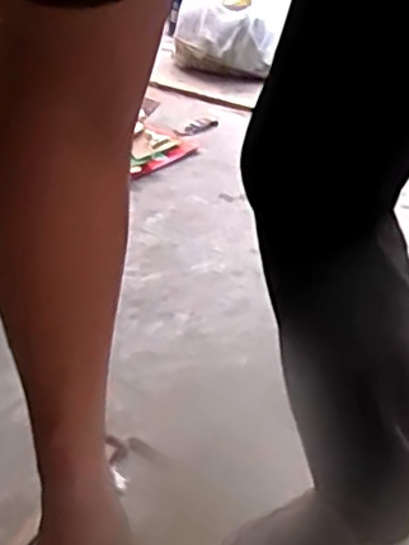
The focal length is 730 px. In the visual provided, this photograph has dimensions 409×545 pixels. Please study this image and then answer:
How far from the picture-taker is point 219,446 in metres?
1.03

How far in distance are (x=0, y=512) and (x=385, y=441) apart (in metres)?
0.41

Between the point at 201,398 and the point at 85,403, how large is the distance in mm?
624

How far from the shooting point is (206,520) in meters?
0.99

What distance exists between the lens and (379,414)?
2.444ft

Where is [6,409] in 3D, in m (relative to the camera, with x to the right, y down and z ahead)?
(-0.261, 0.179, 0.942)

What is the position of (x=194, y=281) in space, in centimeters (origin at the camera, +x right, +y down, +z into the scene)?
(-2.1, 1.3, 123.9)

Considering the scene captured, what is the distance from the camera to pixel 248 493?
1.01 m

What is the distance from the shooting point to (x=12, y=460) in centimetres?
87.0

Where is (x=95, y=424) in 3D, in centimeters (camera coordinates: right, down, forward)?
(-6.9, 9.4, 45.7)

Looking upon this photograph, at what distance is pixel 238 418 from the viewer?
1.04 meters

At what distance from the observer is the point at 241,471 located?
101.9 centimetres

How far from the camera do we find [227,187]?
1509mm

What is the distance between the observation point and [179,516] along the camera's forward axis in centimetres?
99.1
